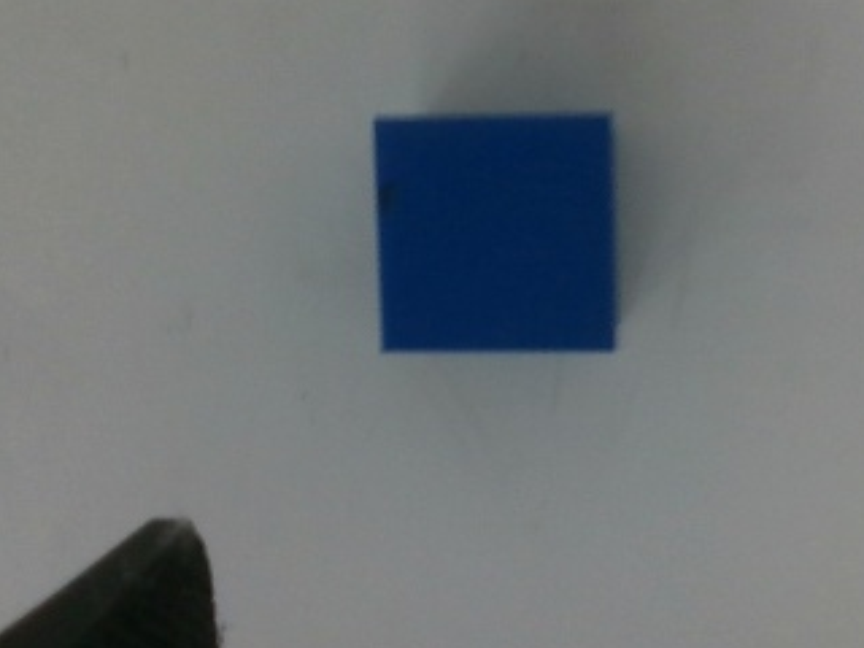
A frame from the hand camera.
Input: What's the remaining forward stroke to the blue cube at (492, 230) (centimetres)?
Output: 15.1
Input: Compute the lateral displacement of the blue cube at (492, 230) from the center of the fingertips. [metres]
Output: left 0.011
